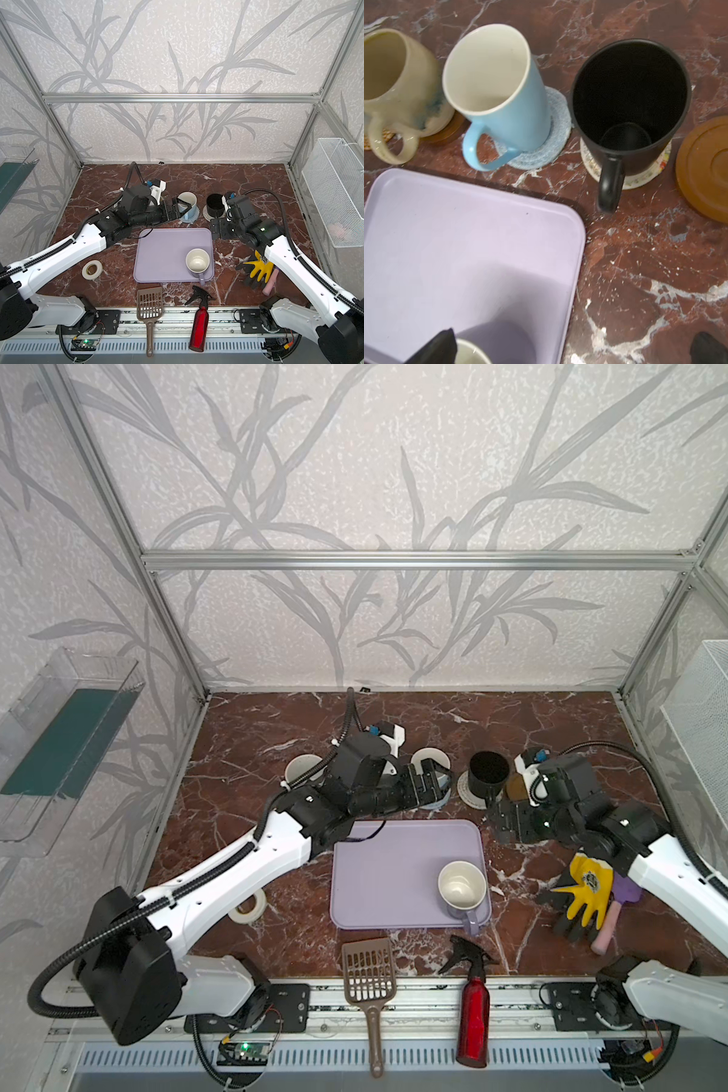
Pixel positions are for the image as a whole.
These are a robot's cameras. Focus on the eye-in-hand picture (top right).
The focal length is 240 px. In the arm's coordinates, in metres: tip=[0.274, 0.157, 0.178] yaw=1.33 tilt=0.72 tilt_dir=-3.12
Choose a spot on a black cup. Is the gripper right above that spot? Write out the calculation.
Black cup: pixel (629, 101)
Going straight down, the gripper lands at: (602, 292)
Offset right in the image: about 0.037 m
Offset up in the image: about 0.177 m
Image right, in the arm's axes = (cos(yaw), sin(yaw)) = (cos(1.33), sin(1.33)) = (0.238, 0.971)
Image up, in the arm's axes = (-sin(yaw), cos(yaw)) = (-0.971, 0.238)
Move = offset right * image right + offset up * image up = 0.037 * (0.238, 0.971) + 0.177 * (-0.971, 0.238) = (-0.163, 0.078) m
New position = tip + move = (0.274, 0.157) + (-0.163, 0.078) = (0.111, 0.235) m
Distance to move = sqrt((-0.163)^2 + 0.078^2) = 0.181 m
Lined up (within 0.02 m)? 0.181 >= 0.02, so no
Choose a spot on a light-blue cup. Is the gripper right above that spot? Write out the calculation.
Light-blue cup: pixel (496, 84)
Going straight down, the gripper lands at: (602, 292)
Offset right in the image: about -0.105 m
Offset up in the image: about 0.211 m
Image right, in the arm's axes = (cos(yaw), sin(yaw)) = (cos(1.33), sin(1.33)) = (0.238, 0.971)
Image up, in the arm's axes = (-sin(yaw), cos(yaw)) = (-0.971, 0.238)
Move = offset right * image right + offset up * image up = -0.105 * (0.238, 0.971) + 0.211 * (-0.971, 0.238) = (-0.230, -0.052) m
New position = tip + move = (0.274, 0.157) + (-0.230, -0.052) = (0.044, 0.105) m
Distance to move = sqrt((-0.230)^2 + (-0.052)^2) = 0.236 m
Lined up (within 0.02 m)? 0.236 >= 0.02, so no
